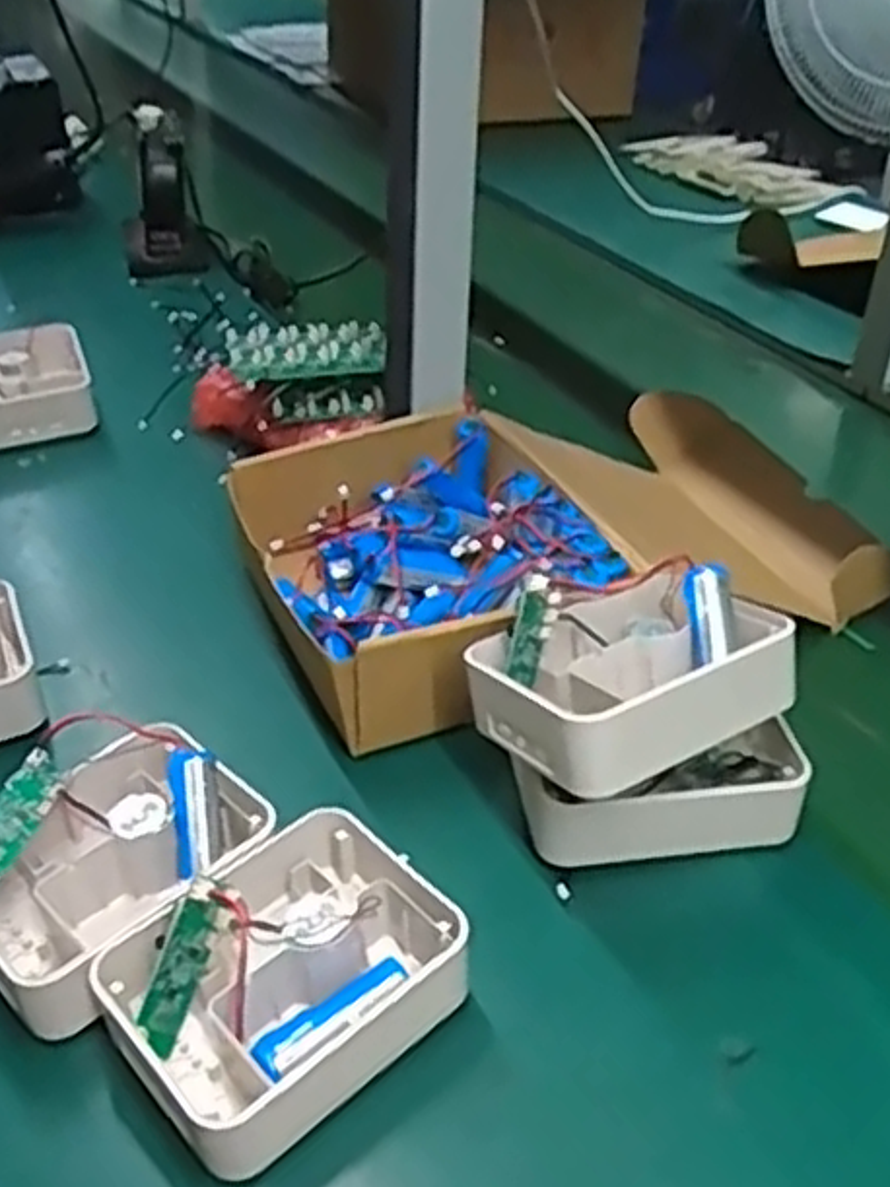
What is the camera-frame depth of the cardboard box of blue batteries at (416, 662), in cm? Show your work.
Edge pixels: (253, 583), (564, 494)
Actual size parallel to the image plane ~ 19.2 cm
Size in pixels = sqrt((564 - 253)**2 + (583 - 494)**2) = 323 px
Focal length ~ 1160 px
Depth = focal length * actual size / size in pixels = 1160 * 19.2 / 323 = 69.0 cm
